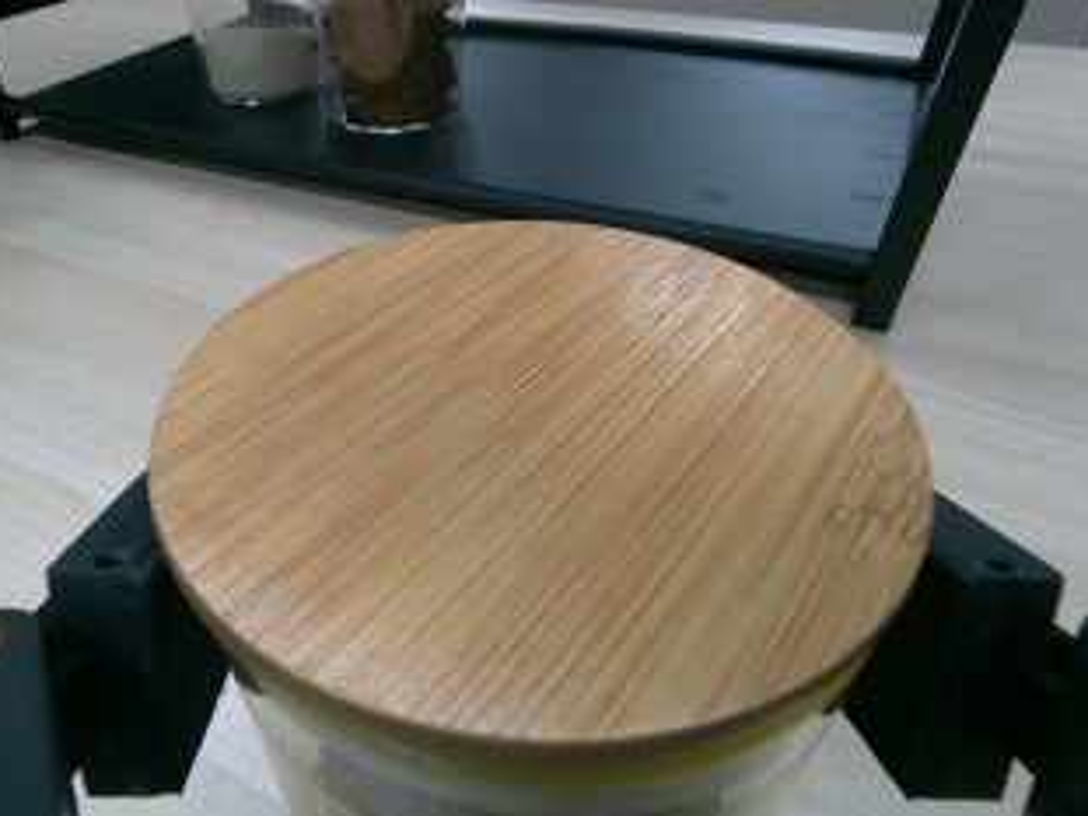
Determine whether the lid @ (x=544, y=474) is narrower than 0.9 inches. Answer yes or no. No
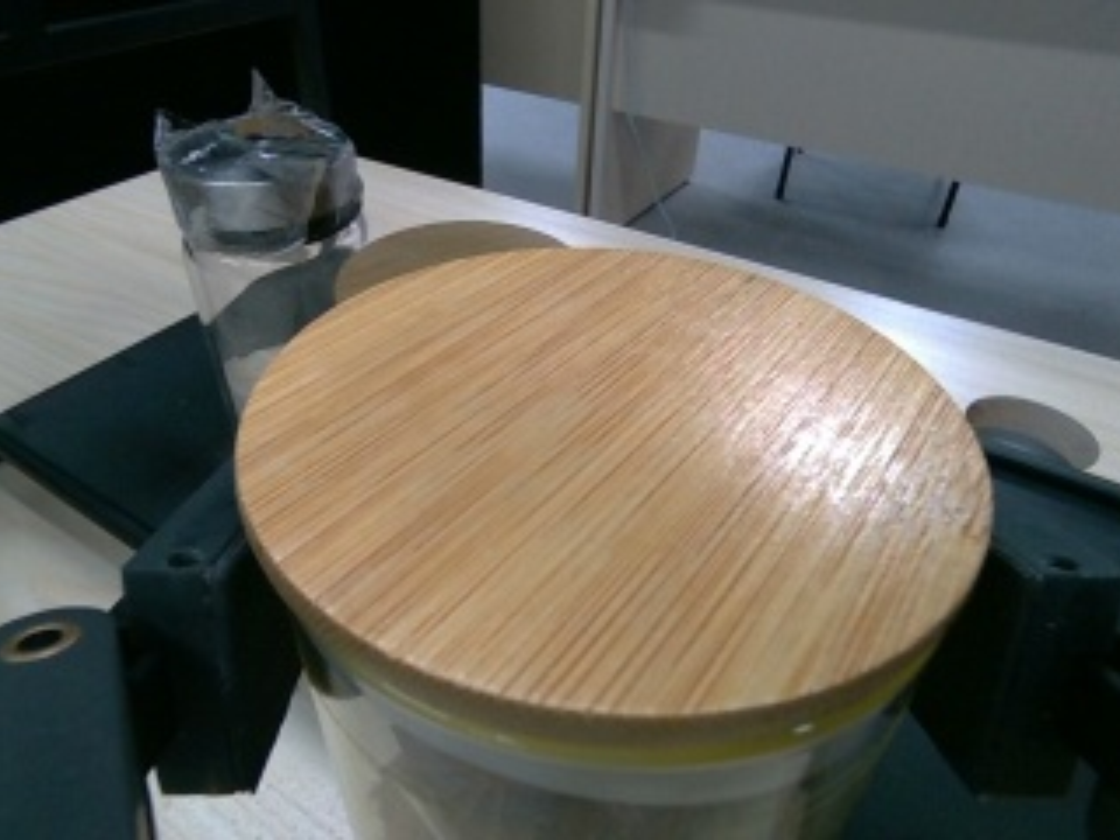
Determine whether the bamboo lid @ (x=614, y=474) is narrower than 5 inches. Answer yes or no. Yes
